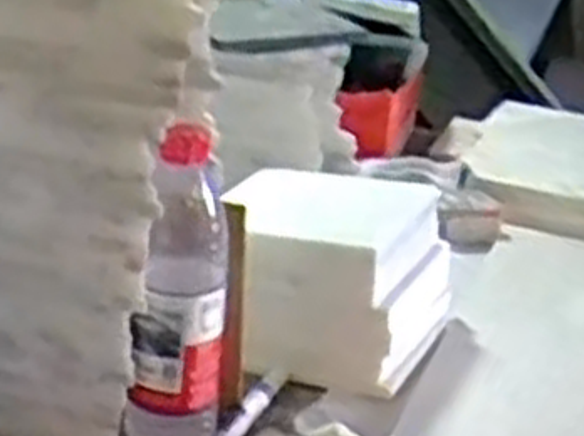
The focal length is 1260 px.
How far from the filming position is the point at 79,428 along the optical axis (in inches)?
33.14

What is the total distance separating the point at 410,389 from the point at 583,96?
206.5 centimetres

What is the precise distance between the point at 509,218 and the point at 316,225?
0.269 m

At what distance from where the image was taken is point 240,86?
3.804ft

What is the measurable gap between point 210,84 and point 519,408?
362 millimetres

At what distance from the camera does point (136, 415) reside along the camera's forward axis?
0.858 meters

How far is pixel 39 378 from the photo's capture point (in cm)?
83.8

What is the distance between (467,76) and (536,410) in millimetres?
1289

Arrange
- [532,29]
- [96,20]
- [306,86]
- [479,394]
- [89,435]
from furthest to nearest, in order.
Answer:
[532,29], [306,86], [479,394], [89,435], [96,20]

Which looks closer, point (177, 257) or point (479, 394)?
point (177, 257)

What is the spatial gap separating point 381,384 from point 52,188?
0.296 metres

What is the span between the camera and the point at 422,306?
3.541 ft

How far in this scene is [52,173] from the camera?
78.3cm

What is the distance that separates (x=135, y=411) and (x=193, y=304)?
0.098m

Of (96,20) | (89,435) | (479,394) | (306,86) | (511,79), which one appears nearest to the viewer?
(96,20)

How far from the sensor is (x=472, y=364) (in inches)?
39.15

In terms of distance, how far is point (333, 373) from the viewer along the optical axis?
95.0 cm

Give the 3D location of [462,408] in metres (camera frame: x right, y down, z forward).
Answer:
(0.126, 0.142, 0.943)

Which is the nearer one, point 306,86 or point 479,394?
point 479,394

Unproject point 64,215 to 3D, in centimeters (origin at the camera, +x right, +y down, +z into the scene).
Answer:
(-14.3, -0.2, 78.7)

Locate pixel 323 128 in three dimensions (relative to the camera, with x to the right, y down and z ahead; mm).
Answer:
(29, -84, 1202)

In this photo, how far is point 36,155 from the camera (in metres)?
0.782

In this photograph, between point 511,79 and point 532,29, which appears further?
point 532,29
